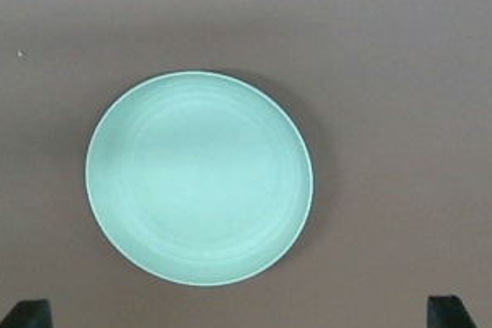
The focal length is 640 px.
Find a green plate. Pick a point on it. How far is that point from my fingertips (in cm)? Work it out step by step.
Where the fingertips would meet: at (240, 309), depth ≈ 16.4 cm
Green plate: at (197, 161), depth ≈ 63.3 cm
Forward = object depth - fingertip depth = 63.3 - 16.4 = 46.9 cm
Right of the fingertips ≈ -7.4 cm
Down from the fingertips ≈ 2.3 cm
Distance = √(forward² + right² + down²) = √(46.9² + (-7.4)² + 2.3²) = 47.5 cm
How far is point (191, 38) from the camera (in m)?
0.613
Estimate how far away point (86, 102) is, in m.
0.634
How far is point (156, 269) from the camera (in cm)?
64.7
